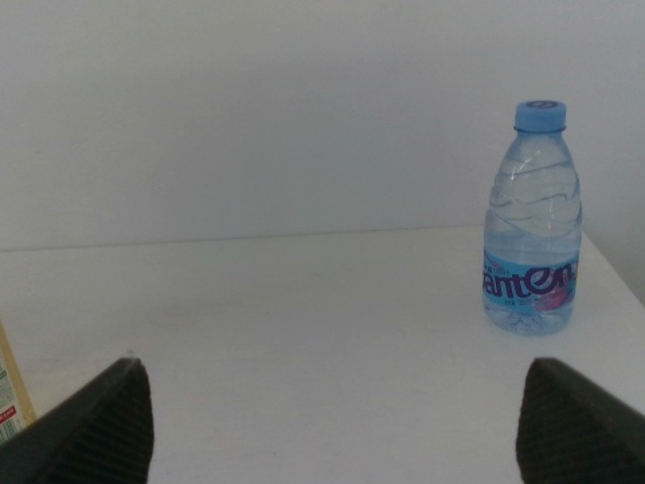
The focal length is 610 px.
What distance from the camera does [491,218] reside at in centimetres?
44.3

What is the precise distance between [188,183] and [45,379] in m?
0.25

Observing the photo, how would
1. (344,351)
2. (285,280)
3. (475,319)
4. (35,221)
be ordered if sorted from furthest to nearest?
(35,221)
(285,280)
(475,319)
(344,351)

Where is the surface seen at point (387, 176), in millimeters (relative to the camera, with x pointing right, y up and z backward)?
(65, 65, -611)

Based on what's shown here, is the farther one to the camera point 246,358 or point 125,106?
point 125,106

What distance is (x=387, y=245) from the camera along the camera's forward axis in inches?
24.06

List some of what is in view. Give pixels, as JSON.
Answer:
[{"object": "water bottle", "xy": [534, 221]}]

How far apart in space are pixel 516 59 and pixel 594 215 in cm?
18.1

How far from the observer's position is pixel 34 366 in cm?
45.7

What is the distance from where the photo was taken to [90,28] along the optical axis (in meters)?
0.55

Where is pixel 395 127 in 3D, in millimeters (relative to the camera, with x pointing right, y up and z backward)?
(70, 111, -589)

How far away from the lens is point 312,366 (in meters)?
0.43

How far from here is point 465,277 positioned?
54.2cm

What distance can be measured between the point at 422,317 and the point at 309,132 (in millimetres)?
218

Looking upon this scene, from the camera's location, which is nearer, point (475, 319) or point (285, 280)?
point (475, 319)

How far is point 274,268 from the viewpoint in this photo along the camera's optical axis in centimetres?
58.3

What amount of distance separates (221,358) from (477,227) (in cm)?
31.5

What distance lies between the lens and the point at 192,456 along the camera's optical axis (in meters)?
0.36
